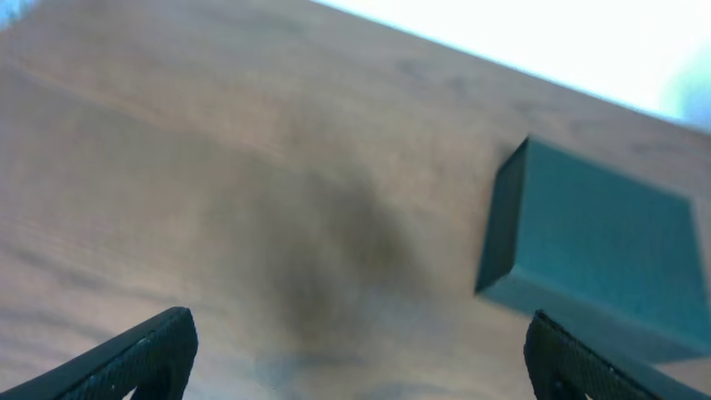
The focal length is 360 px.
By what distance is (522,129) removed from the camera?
546 mm

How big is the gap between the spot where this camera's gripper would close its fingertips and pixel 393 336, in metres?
0.288

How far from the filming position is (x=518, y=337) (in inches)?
15.07

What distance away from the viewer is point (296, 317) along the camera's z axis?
1.166 feet

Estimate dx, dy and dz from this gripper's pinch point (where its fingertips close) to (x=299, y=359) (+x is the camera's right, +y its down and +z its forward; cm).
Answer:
(-5.4, 11.5, 24.2)

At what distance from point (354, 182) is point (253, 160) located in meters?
0.126

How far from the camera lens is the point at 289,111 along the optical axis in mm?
485

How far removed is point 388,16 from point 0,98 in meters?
0.565

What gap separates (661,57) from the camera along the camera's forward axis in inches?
22.62

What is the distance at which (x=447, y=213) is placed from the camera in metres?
0.447

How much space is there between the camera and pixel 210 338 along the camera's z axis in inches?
13.11

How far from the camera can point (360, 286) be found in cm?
38.2

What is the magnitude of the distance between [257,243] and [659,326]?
0.393 metres

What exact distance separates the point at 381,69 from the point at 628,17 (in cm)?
38.4

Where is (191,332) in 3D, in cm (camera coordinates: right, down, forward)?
(-4.5, 3.5, 9.6)

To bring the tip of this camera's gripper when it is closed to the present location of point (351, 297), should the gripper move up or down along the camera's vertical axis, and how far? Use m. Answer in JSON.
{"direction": "down", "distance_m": 0.066}

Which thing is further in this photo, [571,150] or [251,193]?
[571,150]

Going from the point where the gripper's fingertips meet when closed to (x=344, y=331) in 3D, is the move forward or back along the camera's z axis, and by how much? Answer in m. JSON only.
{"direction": "forward", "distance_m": 0.261}

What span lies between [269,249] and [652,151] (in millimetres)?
612

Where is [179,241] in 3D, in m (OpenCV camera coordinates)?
(-0.186, 0.042, 0.373)

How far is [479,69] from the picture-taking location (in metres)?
0.602

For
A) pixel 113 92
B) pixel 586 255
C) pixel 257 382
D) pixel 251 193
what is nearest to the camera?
pixel 257 382

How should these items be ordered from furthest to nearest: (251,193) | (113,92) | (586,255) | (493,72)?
1. (493,72)
2. (113,92)
3. (251,193)
4. (586,255)

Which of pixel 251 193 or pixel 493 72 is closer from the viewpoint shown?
pixel 251 193

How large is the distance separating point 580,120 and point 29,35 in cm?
81.2

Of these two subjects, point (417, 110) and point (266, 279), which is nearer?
point (266, 279)

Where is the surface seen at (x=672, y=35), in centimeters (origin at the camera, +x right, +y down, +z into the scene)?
(48.2, -25.5, 54.8)
